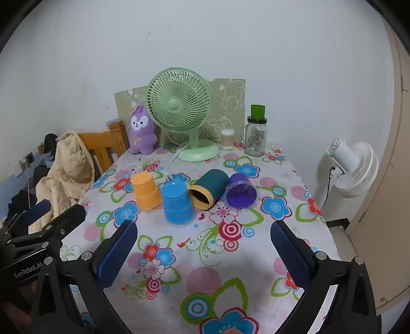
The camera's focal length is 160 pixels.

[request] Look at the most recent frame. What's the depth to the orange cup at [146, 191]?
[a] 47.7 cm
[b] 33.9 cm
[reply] [b] 33.9 cm
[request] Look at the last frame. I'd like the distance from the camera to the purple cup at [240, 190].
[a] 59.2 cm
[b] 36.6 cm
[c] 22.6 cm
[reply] [b] 36.6 cm
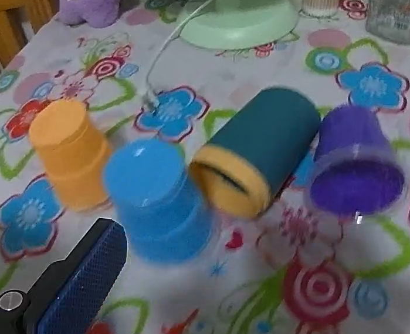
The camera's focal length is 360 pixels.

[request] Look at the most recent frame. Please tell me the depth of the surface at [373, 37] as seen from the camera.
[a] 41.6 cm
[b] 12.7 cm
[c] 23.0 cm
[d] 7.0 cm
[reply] [a] 41.6 cm
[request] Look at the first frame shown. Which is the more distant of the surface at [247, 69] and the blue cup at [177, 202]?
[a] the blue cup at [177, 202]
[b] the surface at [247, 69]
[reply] [b] the surface at [247, 69]
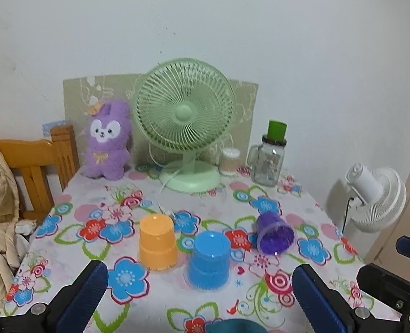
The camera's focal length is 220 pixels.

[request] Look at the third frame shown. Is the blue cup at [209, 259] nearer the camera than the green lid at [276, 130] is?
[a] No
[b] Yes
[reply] [b] Yes
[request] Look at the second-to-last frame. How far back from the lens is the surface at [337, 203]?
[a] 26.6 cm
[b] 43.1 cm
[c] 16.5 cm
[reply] [a] 26.6 cm
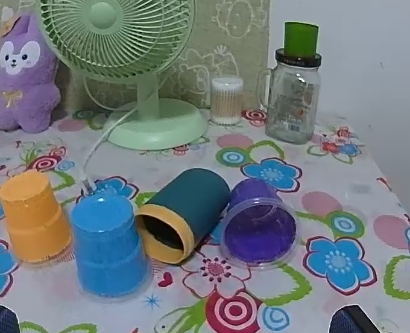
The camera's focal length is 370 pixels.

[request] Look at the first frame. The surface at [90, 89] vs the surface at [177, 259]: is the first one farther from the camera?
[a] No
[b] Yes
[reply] [b] Yes
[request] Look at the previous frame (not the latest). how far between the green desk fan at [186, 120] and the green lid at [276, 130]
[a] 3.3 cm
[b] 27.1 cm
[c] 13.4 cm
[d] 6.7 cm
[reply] [b] 27.1 cm
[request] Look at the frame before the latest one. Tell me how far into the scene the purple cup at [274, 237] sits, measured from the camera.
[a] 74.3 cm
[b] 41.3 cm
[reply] [b] 41.3 cm
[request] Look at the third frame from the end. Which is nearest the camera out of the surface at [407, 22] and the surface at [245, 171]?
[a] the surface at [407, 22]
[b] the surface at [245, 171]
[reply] [b] the surface at [245, 171]
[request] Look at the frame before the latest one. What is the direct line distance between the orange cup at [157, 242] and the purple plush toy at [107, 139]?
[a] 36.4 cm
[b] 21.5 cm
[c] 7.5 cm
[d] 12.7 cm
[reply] [a] 36.4 cm
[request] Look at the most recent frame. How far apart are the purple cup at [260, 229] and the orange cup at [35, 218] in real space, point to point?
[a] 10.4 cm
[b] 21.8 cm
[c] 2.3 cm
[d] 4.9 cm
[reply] [b] 21.8 cm
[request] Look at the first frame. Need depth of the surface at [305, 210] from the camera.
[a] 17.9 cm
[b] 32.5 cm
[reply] [b] 32.5 cm
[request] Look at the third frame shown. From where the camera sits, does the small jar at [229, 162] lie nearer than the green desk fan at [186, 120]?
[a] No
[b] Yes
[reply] [a] No
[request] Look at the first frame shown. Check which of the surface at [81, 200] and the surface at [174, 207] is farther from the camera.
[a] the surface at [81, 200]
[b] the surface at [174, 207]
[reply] [a] the surface at [81, 200]
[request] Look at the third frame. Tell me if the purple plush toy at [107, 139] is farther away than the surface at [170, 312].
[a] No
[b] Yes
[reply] [b] Yes
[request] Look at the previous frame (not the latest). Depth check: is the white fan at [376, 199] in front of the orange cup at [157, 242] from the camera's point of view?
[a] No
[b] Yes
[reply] [a] No
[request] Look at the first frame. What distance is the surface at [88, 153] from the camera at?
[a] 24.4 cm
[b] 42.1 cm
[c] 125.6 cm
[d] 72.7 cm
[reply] [d] 72.7 cm
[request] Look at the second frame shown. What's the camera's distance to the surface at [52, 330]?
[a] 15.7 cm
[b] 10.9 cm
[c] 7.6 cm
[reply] [c] 7.6 cm
